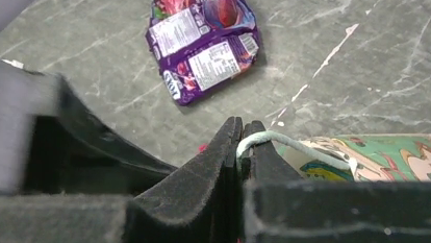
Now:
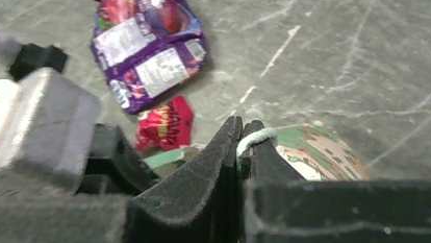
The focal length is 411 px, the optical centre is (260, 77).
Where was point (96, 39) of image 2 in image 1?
[151, 28]
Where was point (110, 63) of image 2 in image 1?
[164, 53]
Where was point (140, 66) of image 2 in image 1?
[193, 58]
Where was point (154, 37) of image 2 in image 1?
[208, 29]
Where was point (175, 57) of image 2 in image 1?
[228, 51]
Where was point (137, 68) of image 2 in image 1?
[190, 60]
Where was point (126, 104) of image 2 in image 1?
[177, 96]
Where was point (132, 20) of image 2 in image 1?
[187, 11]
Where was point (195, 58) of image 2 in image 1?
[248, 53]
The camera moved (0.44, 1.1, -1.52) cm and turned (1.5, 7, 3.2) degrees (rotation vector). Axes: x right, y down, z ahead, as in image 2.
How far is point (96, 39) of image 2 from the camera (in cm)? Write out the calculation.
Same point in image 1: (151, 28)
Lens distortion: small
With the camera's turn undone = (151, 28) rotated by (-1.5, -7, -3.2) degrees = (93, 45)
Disparity in y = 45 - 39 = 6 px, too small to triangulate
Depth ≈ 58.3 cm
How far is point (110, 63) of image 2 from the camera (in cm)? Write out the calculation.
Same point in image 1: (164, 53)
Lens distortion: small
With the camera's turn undone = (164, 53) rotated by (-1.5, -7, -3.2) degrees = (108, 70)
Disparity in y = 70 - 63 = 7 px, too small to triangulate
Depth ≈ 56.9 cm
